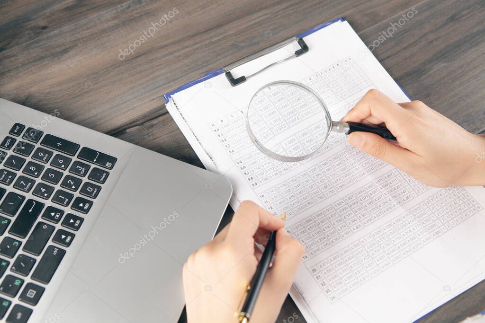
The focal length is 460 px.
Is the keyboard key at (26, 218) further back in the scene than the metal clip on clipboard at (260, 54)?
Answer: No
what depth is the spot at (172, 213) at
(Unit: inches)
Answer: 17.4
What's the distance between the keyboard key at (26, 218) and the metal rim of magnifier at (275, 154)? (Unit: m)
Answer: 0.245
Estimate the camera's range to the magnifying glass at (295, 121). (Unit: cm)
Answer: 49.2
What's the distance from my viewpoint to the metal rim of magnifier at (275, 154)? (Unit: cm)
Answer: 47.7
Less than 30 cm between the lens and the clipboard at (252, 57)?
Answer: No
